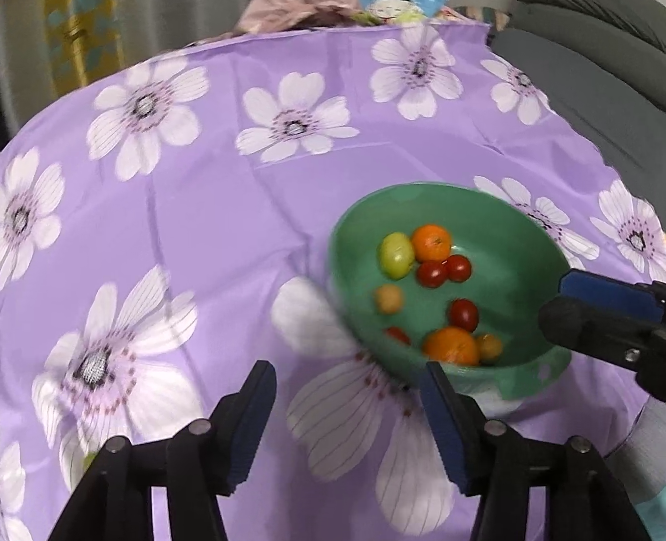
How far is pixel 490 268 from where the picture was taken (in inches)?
11.62

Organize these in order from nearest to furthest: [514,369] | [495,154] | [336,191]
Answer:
[514,369] → [336,191] → [495,154]

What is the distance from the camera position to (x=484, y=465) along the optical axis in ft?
0.191

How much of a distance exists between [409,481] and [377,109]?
671 millimetres

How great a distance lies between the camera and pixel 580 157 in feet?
1.426

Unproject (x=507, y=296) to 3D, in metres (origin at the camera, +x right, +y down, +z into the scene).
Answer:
(0.176, 0.025, 0.274)

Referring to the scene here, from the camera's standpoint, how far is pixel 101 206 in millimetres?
408

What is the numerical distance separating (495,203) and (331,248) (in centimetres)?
17.6

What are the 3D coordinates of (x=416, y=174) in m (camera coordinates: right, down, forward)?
(0.126, -0.149, 0.443)

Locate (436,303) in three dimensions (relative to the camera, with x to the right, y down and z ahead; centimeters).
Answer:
(9.9, 3.1, 28.0)

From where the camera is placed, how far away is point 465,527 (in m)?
0.129

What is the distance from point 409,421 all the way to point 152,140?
1.857 ft

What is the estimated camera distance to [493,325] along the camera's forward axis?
258 mm

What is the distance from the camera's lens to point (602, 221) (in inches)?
16.97

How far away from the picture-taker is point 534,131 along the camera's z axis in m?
0.521

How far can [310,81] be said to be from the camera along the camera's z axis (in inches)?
21.04

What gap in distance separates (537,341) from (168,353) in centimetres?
32.1

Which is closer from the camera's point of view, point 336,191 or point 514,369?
point 514,369

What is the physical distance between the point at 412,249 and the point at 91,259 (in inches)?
16.73

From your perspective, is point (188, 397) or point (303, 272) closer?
point (188, 397)

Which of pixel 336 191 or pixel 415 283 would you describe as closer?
pixel 415 283

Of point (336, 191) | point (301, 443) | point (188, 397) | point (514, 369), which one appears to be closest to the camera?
point (514, 369)

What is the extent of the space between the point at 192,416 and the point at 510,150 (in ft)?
2.347
